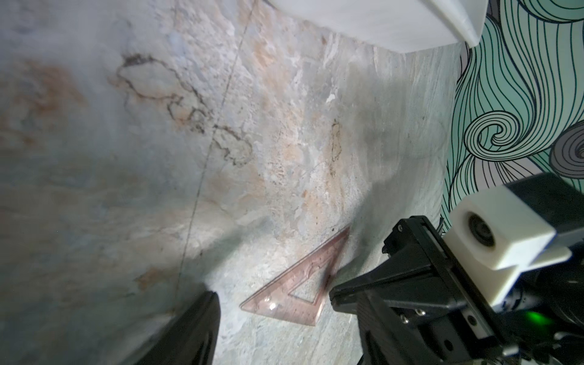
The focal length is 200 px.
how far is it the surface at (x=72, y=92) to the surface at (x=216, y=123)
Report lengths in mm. Around 43 mm
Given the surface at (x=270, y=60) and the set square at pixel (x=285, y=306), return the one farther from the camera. The set square at pixel (x=285, y=306)
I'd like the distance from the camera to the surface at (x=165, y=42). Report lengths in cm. Around 7.2 cm
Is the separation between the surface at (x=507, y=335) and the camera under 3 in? No
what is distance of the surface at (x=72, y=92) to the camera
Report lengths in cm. Around 5.8 cm
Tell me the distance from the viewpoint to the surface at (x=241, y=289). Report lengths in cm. Around 11.0 cm
